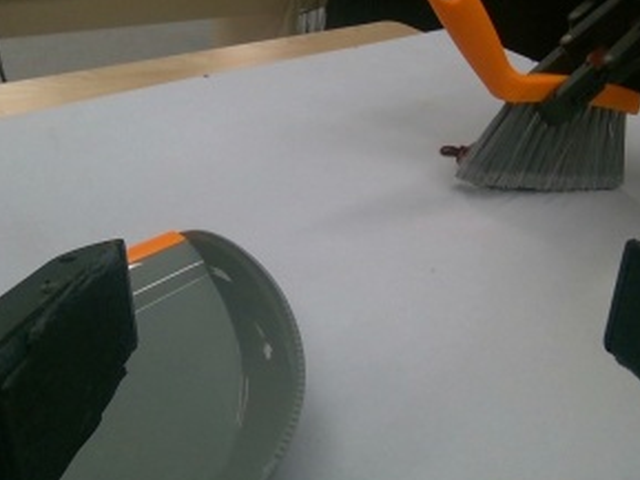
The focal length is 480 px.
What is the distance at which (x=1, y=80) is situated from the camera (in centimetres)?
132.2

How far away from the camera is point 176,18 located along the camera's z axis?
1.52 meters

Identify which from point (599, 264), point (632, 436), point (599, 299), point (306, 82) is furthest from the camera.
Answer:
point (306, 82)

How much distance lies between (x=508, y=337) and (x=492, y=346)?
1.2 cm

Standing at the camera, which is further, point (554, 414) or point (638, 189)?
point (638, 189)

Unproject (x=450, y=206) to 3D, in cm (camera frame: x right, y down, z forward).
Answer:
(8.9, -2.3, 32.8)

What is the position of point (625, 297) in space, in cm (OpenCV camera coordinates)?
(5.6, 1.1, 8.7)

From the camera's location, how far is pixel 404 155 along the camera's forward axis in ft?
1.23

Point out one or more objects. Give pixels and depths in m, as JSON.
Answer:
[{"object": "dustpan", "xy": [193, 359], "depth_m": 0.207}]

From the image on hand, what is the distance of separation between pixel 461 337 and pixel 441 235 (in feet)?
0.27

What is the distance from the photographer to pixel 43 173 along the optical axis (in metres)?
0.30

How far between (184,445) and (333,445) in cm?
5.7

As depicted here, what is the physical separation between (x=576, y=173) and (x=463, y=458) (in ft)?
0.83

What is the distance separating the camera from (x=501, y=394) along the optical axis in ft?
0.71

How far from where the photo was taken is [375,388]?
209mm

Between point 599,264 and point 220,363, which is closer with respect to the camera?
point 220,363

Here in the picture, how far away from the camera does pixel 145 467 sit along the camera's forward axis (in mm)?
170

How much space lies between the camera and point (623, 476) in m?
0.19
